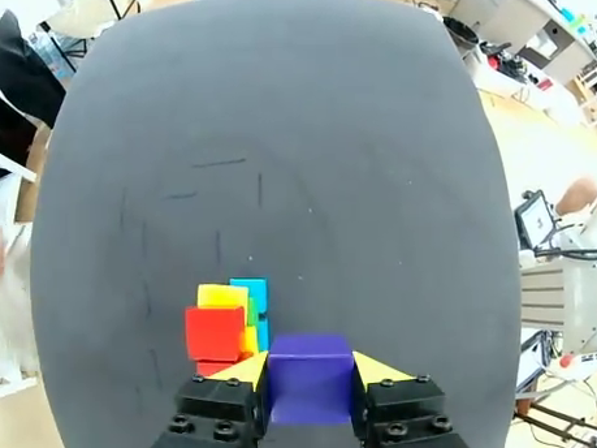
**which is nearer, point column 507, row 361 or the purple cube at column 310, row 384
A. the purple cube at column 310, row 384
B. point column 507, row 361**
A

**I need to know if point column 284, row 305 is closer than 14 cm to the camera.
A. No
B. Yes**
A

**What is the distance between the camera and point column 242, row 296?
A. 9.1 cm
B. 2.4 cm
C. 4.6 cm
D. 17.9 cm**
D

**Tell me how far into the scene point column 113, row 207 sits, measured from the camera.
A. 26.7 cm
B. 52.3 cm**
A

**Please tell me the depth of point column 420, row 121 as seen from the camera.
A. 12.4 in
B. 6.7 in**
A

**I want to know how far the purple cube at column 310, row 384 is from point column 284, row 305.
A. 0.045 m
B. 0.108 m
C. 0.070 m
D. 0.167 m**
D

